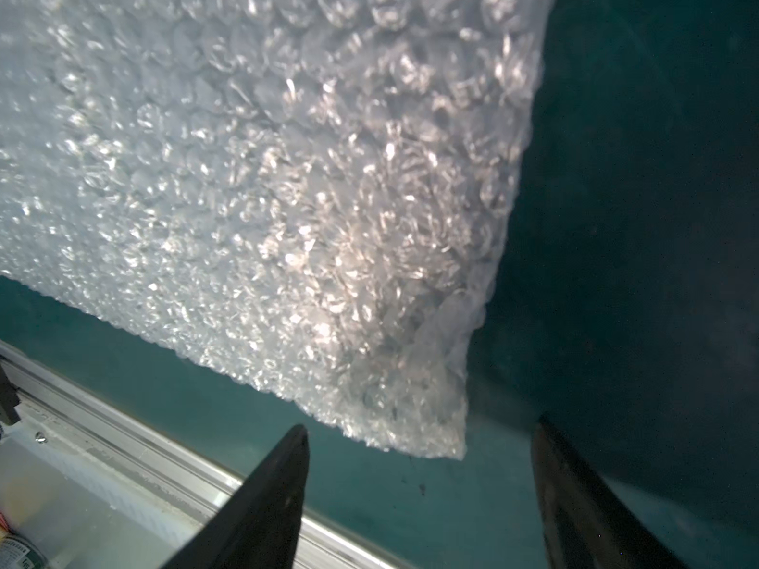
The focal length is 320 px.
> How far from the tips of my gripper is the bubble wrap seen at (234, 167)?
Roughly 0.090 m
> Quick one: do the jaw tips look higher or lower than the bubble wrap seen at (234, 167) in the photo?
Lower
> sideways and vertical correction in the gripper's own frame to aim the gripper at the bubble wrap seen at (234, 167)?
Left: 0.047 m / up: 0.073 m
